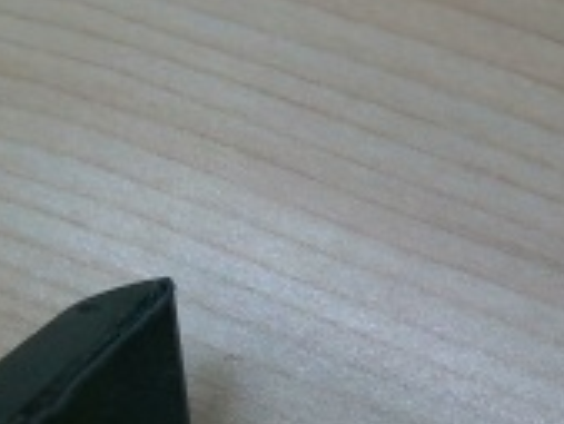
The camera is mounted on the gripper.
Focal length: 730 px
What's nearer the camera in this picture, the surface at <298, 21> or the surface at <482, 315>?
The surface at <482, 315>.
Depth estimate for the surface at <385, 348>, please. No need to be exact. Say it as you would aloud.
Ten centimetres.
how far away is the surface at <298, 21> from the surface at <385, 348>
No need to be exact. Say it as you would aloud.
Six centimetres.
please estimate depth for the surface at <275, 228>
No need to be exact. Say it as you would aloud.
Eleven centimetres.
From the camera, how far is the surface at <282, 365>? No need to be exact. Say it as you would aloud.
Ten centimetres.
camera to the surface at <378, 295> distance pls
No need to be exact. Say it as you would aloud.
Eleven centimetres.
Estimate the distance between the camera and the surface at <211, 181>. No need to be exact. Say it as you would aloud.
Twelve centimetres.
